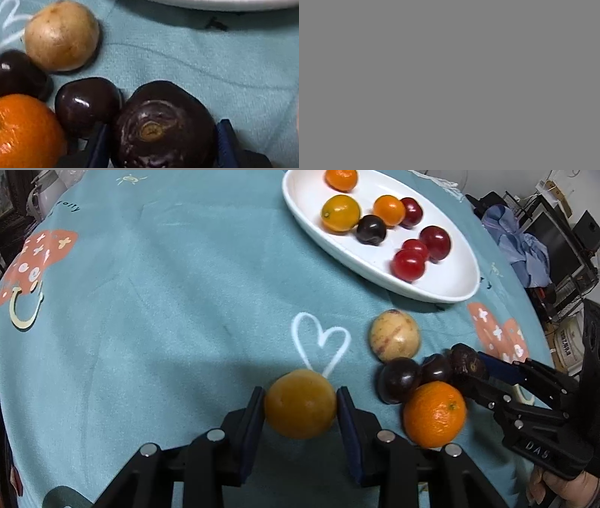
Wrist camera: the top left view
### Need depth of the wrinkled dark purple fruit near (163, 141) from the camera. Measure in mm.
Depth: 110 millimetres.

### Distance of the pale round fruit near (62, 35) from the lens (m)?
About 0.144 metres from the camera.

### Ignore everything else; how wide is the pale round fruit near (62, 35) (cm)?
4.0 centimetres or so.

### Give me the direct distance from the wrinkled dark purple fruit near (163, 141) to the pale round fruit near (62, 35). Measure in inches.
2.9 inches

